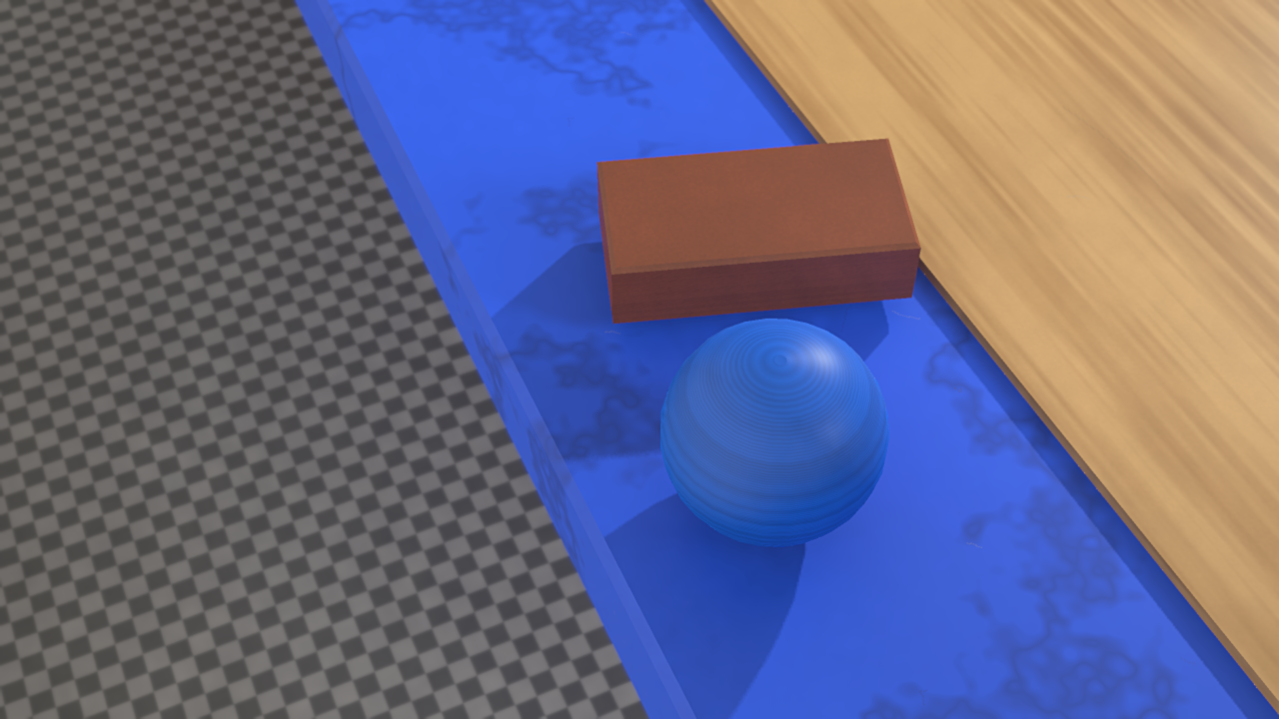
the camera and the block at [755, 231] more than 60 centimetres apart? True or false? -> False.
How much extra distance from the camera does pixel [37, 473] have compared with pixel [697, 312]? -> Approx. 88.2 centimetres.
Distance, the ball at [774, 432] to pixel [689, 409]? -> Approx. 1.6 centimetres.
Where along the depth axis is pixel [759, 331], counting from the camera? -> Approx. 27.7 centimetres.
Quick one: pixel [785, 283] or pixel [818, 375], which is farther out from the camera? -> Pixel [785, 283].
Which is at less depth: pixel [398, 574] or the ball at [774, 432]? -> The ball at [774, 432].
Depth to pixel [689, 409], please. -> Approx. 27.4 centimetres.
